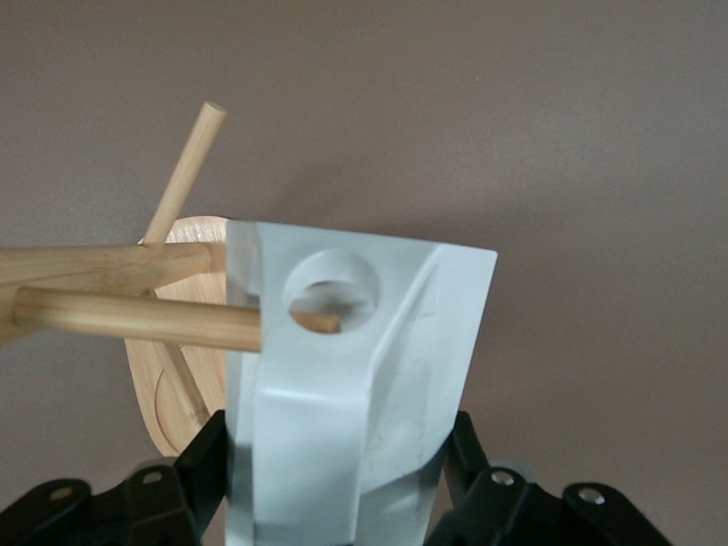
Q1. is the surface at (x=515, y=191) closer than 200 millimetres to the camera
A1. No

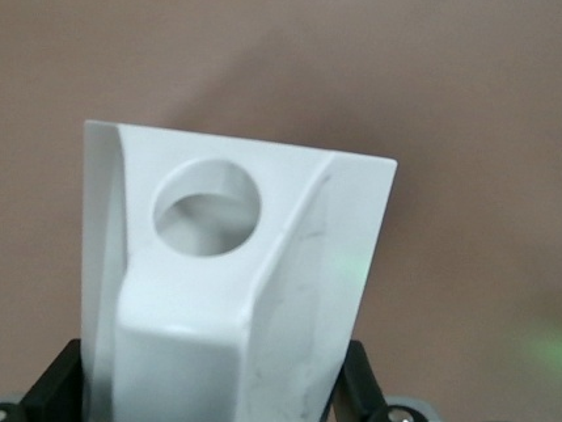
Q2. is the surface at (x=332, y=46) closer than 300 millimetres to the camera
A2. No

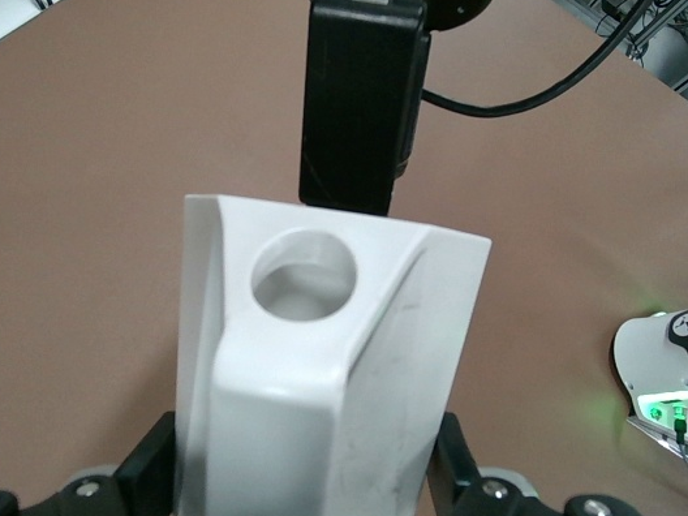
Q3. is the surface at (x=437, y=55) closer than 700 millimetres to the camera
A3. No

